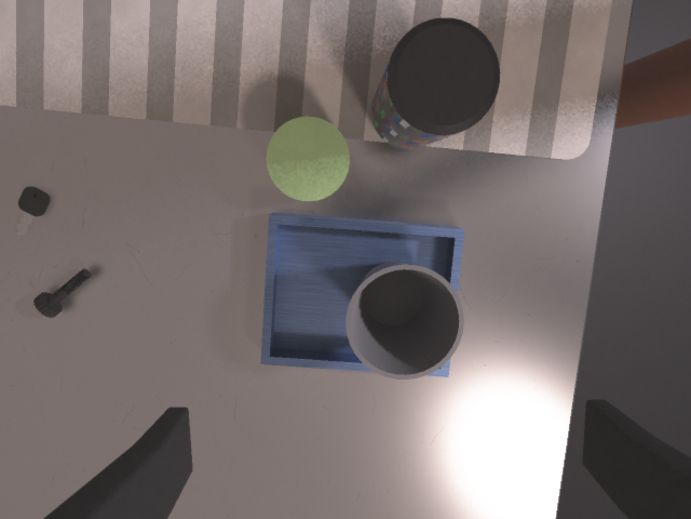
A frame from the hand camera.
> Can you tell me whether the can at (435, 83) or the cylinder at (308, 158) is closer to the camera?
can
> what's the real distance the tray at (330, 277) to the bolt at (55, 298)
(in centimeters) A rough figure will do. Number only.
20
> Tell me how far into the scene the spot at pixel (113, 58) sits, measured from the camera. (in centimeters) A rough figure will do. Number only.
37
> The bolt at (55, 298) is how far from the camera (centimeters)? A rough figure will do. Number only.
38
